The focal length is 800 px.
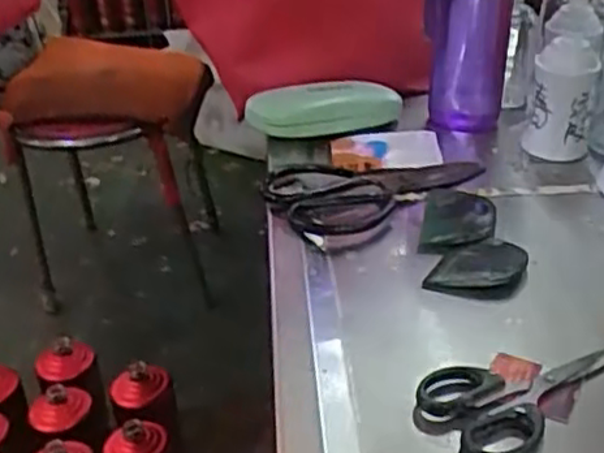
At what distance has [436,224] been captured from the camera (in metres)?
0.612

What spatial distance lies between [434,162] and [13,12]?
1177 millimetres

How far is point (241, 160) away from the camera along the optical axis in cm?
210.5

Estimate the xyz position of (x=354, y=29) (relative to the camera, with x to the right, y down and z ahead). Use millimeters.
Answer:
(54, -202, 824)

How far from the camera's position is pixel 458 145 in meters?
0.763

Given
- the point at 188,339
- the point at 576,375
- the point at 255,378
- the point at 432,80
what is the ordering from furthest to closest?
the point at 188,339, the point at 255,378, the point at 432,80, the point at 576,375

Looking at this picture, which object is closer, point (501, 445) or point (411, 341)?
point (501, 445)

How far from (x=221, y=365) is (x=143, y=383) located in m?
0.396

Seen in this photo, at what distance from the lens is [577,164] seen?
2.304ft

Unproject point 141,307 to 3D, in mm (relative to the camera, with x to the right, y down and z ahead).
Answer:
(-331, 168, 1679)

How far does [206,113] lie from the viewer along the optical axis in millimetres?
2138

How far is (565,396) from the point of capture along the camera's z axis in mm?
448

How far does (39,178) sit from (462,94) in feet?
4.753

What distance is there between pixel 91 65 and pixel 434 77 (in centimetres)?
89.6

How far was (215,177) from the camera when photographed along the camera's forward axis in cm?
196.3

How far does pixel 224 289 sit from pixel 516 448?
49.50 inches

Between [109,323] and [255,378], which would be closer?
[255,378]

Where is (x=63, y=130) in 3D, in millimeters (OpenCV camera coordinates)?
(-408, -164, 1399)

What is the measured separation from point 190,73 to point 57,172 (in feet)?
1.930

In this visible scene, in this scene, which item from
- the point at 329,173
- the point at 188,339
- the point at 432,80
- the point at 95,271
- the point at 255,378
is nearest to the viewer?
the point at 329,173

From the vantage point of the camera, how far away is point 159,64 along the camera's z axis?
1506 millimetres

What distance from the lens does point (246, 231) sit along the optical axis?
177.1cm

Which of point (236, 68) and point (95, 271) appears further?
point (95, 271)
